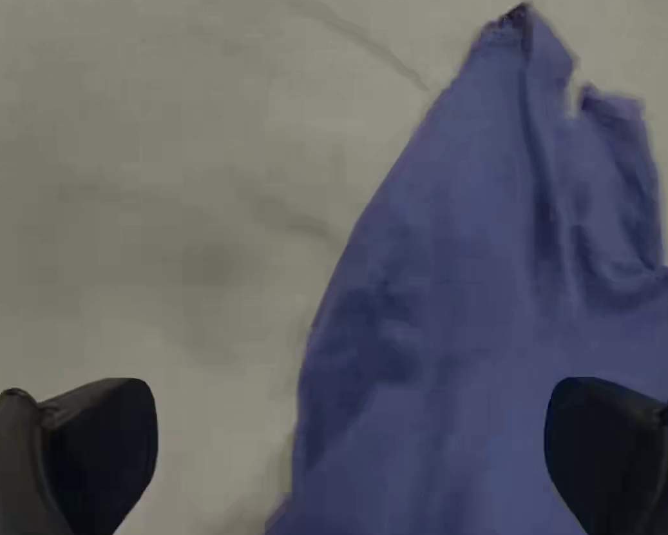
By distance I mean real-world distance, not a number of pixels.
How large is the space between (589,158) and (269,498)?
297mm

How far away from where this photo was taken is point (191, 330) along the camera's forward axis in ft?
0.553

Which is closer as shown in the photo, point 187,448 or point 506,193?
point 187,448

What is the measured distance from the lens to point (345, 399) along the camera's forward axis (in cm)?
16.6

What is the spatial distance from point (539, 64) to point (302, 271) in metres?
0.270

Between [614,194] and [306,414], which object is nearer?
[306,414]

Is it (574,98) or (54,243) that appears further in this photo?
(574,98)

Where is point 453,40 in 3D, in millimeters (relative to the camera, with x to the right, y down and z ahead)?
(105, -194, 265)

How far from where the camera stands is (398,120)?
22.4 cm

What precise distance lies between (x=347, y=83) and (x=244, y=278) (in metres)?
0.153

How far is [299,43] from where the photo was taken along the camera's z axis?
0.800 ft

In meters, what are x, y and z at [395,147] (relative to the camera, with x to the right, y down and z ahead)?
(0.038, -0.074, 0.215)

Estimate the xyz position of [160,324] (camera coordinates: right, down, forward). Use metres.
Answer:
(-0.085, 0.030, 0.168)

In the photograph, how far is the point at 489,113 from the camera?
0.231m

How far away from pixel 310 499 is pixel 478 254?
0.491 ft

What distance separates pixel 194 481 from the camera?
5.70 inches

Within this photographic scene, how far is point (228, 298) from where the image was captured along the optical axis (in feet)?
0.575

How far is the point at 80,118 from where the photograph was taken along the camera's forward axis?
0.205 meters

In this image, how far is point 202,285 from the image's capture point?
0.579ft

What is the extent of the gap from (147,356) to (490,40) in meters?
0.351

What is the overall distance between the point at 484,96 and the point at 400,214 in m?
0.130
